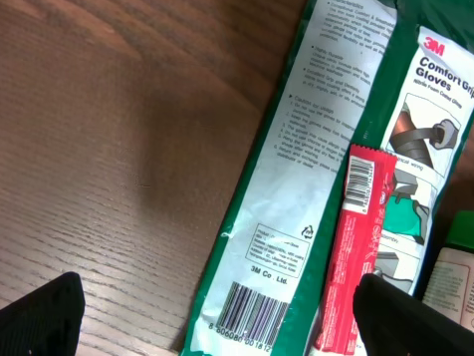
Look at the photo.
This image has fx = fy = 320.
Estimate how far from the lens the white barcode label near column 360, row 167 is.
19 cm or so.

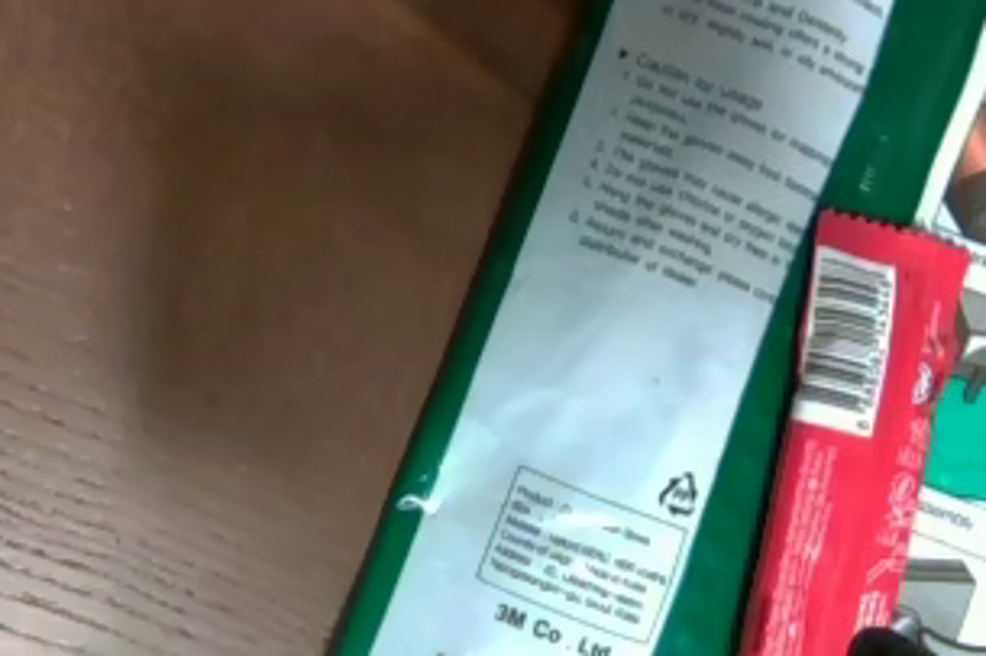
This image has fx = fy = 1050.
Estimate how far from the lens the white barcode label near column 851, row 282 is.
19 cm or so.

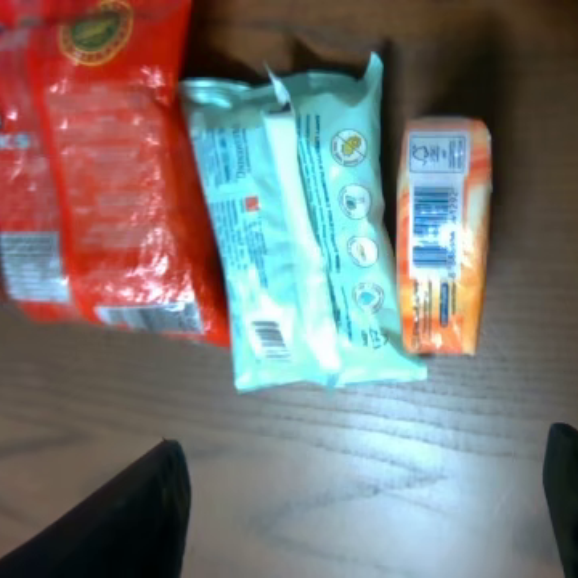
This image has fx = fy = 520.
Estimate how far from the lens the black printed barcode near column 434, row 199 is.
16 cm or so.

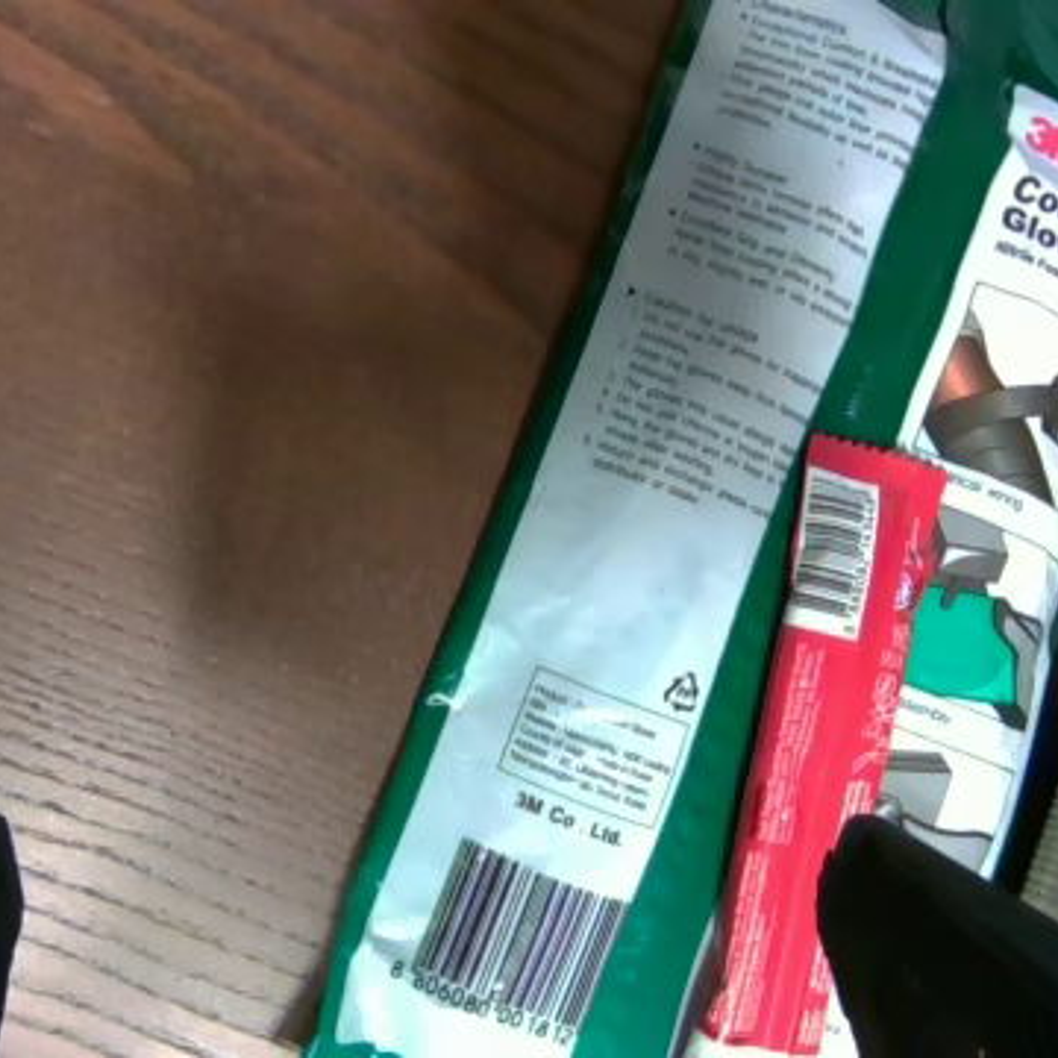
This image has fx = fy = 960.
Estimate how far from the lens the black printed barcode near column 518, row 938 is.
19 cm or so.

